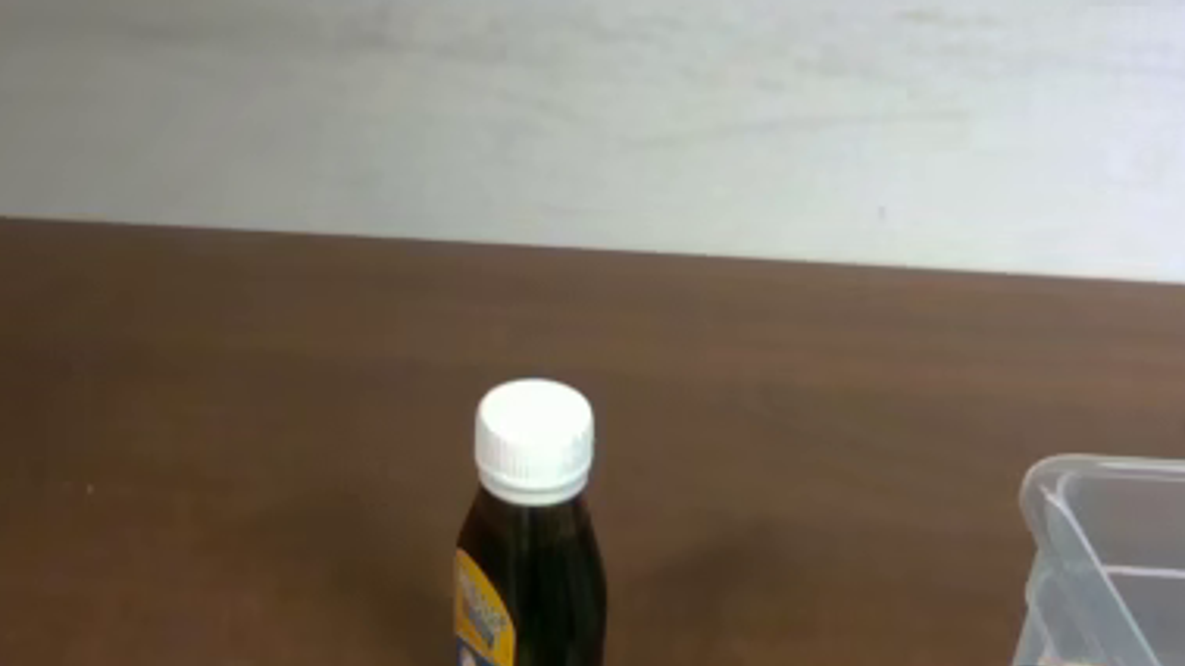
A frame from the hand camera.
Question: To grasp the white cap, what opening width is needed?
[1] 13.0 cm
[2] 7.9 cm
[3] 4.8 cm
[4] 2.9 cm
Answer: 4

